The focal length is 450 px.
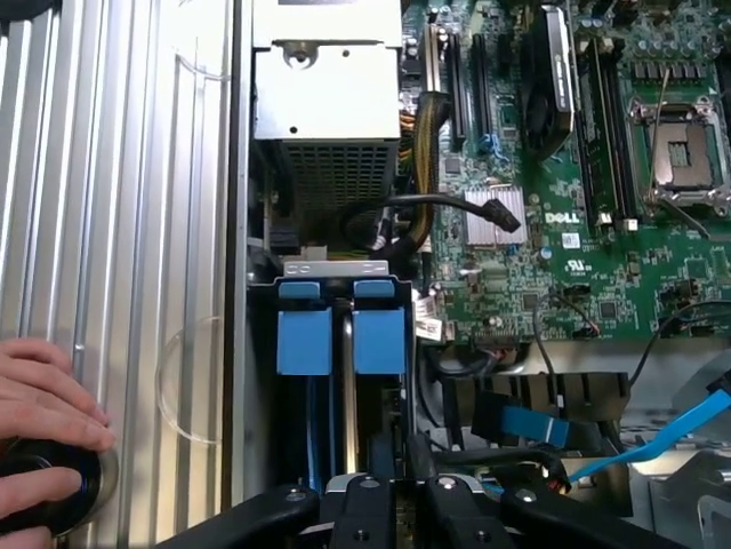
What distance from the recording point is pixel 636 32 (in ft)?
1.224

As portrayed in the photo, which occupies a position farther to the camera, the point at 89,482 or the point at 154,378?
the point at 154,378

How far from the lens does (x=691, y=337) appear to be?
1.133ft

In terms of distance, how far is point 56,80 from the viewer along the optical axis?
1.233 ft

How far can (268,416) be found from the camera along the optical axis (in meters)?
0.215

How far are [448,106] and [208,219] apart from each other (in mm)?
204

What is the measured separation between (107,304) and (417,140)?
0.264 metres

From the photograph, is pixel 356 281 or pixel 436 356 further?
pixel 436 356

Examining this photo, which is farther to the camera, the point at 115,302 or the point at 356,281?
the point at 115,302

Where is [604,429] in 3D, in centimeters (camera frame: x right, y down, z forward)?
(13.2, 8.2, 24.4)

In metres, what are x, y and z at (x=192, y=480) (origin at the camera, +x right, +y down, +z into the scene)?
(-0.125, 0.146, 0.325)

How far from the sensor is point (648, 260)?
34.2cm

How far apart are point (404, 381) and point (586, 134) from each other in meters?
0.268

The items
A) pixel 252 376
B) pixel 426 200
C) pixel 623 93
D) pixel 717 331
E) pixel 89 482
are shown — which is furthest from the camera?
pixel 623 93

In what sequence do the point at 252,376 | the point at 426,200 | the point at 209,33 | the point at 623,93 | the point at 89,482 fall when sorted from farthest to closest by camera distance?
the point at 209,33, the point at 623,93, the point at 89,482, the point at 426,200, the point at 252,376

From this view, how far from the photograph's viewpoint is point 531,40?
1.045ft

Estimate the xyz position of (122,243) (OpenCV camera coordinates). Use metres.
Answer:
(-0.192, -0.029, 0.354)

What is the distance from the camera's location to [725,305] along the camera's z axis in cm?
33.7

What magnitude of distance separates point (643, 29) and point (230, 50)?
13.83 inches

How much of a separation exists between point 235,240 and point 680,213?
0.312 m

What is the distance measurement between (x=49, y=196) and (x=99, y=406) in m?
0.174

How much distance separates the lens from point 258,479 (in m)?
0.199

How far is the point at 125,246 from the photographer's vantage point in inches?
13.92
